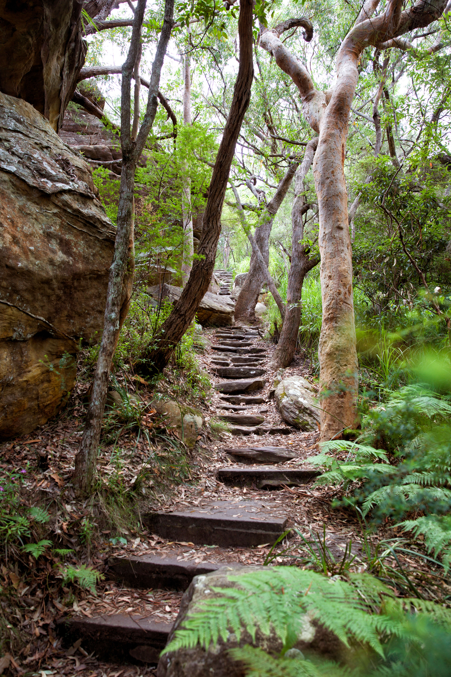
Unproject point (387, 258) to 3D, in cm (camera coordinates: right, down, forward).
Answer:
(249, -124, 545)

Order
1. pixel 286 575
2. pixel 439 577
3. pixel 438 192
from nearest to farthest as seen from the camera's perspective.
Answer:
pixel 286 575 < pixel 439 577 < pixel 438 192

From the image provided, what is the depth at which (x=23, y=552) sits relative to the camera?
2.14 meters

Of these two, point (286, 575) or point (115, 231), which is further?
point (115, 231)

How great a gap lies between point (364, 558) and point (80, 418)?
8.46ft

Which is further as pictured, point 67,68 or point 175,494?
point 67,68

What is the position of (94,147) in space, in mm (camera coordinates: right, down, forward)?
(-3424, -4995, 9289)

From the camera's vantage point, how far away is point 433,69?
596 cm

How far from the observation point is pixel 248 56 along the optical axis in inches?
153

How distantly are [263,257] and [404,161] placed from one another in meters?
3.87

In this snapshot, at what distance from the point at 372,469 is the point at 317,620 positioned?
1235 mm

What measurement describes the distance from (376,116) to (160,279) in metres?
6.03

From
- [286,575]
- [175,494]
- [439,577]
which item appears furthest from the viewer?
[175,494]

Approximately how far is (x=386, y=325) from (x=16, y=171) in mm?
4686

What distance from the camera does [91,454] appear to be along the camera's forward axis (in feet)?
8.88

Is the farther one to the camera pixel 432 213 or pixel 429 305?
pixel 432 213

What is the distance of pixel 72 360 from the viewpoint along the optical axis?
10.8 ft

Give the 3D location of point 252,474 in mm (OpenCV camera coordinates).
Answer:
(281, 1408, 3660)

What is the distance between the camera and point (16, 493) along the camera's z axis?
2.39 meters

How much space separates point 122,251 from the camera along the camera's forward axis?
3072 mm

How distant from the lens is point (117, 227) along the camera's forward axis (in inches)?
121

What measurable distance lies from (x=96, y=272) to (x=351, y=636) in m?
3.19

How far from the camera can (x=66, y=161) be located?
3.41 metres
